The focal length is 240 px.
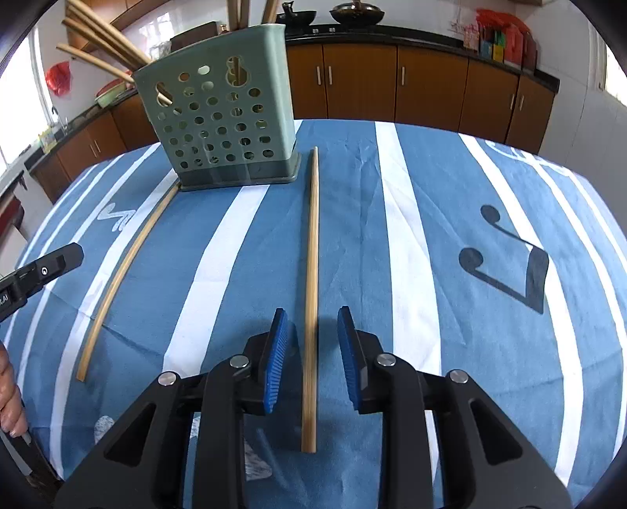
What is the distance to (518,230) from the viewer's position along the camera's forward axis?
0.163m

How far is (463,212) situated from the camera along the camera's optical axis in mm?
179

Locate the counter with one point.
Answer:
(483, 58)

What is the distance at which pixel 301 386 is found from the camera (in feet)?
0.361

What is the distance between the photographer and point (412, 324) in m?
0.125

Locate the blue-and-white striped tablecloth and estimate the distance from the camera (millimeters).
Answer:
(451, 235), 164 millimeters

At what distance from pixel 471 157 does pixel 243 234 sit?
285 millimetres

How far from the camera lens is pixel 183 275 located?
160 mm

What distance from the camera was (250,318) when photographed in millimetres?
136

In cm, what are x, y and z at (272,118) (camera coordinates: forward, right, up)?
(16.9, -3.2, 10.8)

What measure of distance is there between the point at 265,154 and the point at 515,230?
0.785 feet

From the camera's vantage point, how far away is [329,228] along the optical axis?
0.177 meters

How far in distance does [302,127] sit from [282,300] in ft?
0.847

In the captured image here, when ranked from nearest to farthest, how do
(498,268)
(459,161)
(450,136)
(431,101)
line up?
(498,268) → (459,161) → (450,136) → (431,101)

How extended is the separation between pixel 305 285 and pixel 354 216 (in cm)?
7.0

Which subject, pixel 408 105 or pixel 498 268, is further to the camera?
pixel 408 105

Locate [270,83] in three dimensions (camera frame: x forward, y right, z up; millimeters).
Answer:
(144, -31, 125)

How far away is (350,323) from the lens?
0.328 feet

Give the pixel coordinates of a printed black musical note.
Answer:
(537, 276)

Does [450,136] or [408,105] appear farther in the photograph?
[408,105]
